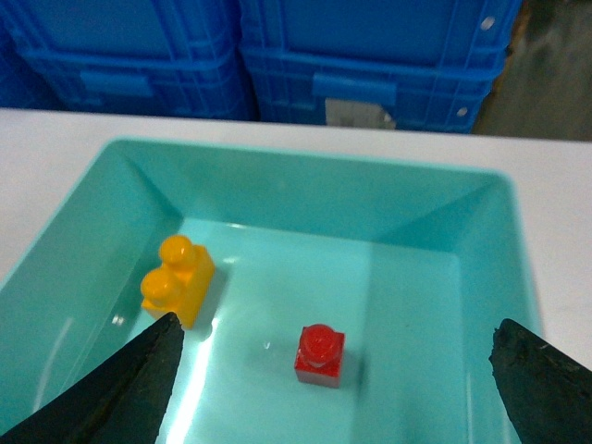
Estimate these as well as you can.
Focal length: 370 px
Please estimate how far the red block seen at (319, 355) lies ahead of the gripper tips along its pointing axis. Measure in centimeters. Digits only.
Answer:
9.0
you're the gripper. is the blue box seen at (463, 34) less than 80 cm from your fingertips? Yes or no?
Answer:
yes
